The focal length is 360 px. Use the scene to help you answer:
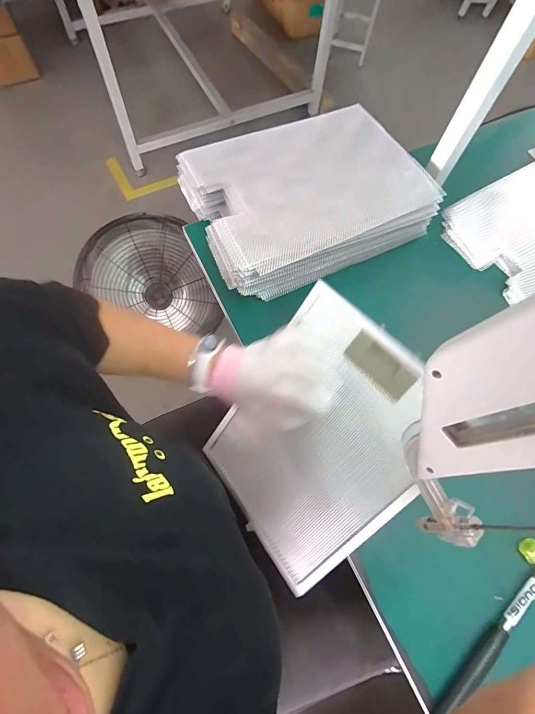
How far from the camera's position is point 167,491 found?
294mm

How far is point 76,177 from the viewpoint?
1607 millimetres

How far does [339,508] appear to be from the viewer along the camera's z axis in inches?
18.43

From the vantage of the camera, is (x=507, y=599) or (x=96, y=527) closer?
(x=96, y=527)

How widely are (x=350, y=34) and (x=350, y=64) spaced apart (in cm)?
19.8

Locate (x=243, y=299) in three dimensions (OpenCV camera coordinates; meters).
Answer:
(-0.039, -0.096, 0.593)

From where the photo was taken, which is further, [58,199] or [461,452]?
[58,199]

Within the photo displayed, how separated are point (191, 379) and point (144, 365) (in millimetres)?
58

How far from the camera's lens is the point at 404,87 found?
6.181ft

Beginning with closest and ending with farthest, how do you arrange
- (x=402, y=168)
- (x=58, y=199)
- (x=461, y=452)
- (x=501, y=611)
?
(x=461, y=452), (x=501, y=611), (x=402, y=168), (x=58, y=199)

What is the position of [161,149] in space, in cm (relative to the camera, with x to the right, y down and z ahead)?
(-46.6, -90.8, 156.9)

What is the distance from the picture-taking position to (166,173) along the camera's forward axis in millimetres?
1662

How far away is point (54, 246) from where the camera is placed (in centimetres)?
163.3

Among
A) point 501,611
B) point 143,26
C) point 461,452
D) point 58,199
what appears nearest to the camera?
point 461,452

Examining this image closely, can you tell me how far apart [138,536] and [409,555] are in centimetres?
47.5

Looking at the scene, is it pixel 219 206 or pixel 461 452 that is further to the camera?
pixel 219 206

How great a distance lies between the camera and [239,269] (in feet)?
1.64

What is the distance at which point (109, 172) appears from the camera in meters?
1.62

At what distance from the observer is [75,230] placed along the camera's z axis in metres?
1.62

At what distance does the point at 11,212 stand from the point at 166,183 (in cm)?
74.2

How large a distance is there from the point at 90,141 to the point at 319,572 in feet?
8.09

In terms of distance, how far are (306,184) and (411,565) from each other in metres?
0.61

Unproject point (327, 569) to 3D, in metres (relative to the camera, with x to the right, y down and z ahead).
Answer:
(0.078, 0.277, 0.466)
